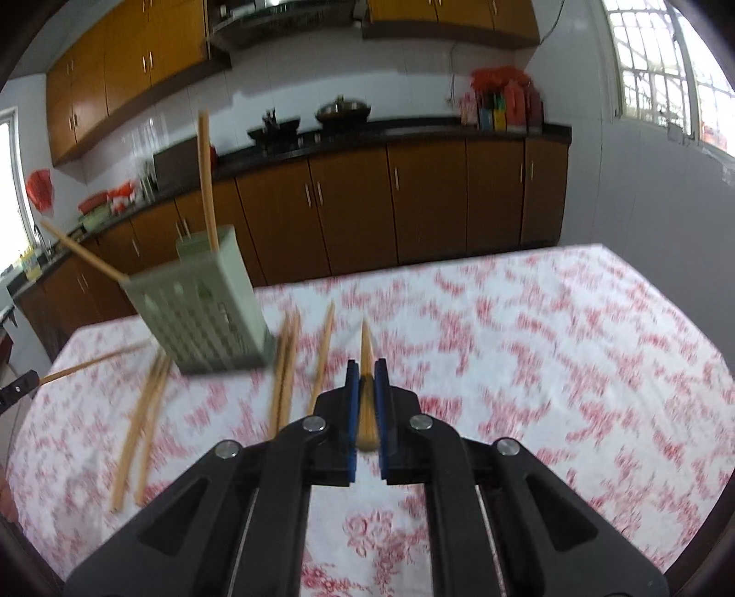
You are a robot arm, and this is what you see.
Operator: Tell me the distance between the camera and the chopsticks at (138,423).
Robot: 0.227 m
Operator: What distance is there between the chopsticks at (138,423) and the holder at (207,299)?
Robot: 0.190 m
Operator: how far between the spot at pixel (311,337) and the spot at pixel (140,419)
Robot: 0.245 m
